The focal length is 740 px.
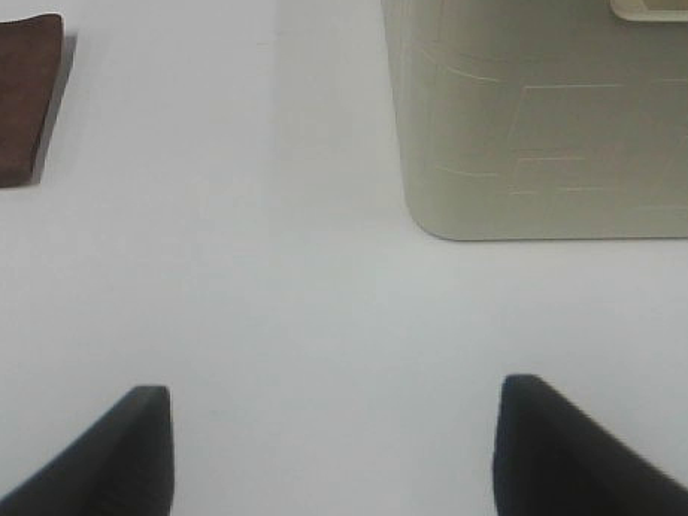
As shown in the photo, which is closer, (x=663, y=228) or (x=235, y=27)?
(x=663, y=228)

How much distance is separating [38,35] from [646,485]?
572mm

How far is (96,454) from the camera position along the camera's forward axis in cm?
9.3

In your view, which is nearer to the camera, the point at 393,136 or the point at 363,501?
the point at 363,501

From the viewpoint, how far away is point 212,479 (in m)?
0.362

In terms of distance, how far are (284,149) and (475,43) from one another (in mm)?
201

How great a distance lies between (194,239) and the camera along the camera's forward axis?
45.4 cm

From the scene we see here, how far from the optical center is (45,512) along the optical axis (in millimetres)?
80

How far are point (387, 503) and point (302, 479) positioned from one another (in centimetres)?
4.2

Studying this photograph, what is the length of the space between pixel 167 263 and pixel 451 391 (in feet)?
0.593

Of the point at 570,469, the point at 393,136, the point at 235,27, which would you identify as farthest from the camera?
the point at 235,27

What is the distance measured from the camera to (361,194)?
481 millimetres

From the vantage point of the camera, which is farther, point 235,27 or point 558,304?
point 235,27

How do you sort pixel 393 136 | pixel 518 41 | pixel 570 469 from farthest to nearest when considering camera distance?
pixel 393 136 → pixel 518 41 → pixel 570 469

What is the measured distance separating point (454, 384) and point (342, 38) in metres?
0.309

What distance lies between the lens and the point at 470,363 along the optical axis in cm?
40.6

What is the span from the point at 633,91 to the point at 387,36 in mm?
255

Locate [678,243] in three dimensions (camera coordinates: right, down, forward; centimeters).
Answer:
(20.3, -0.9, 46.3)

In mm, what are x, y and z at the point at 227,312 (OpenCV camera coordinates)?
(-66, 31, 422)

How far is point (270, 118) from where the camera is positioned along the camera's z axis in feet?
1.716

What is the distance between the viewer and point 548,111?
0.361 metres

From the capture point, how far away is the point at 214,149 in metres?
0.502

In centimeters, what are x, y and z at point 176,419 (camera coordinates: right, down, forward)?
(-8.5, 8.2, 38.1)
